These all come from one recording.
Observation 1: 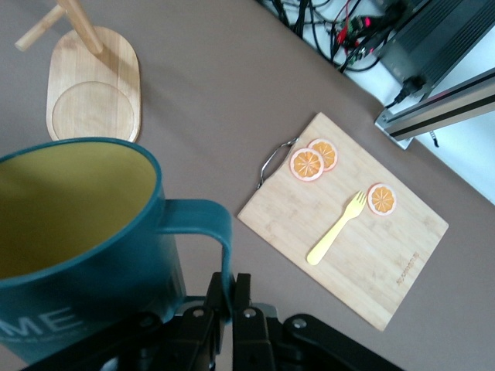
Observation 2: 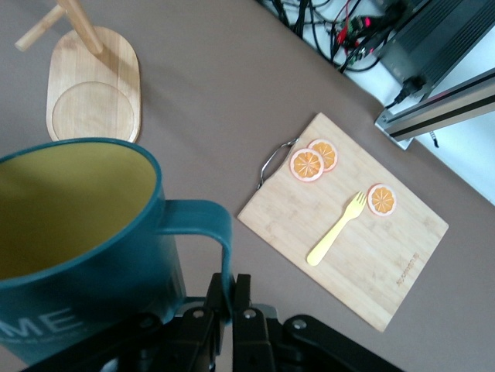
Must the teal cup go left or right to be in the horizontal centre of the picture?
right
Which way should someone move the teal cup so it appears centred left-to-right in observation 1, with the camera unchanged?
right
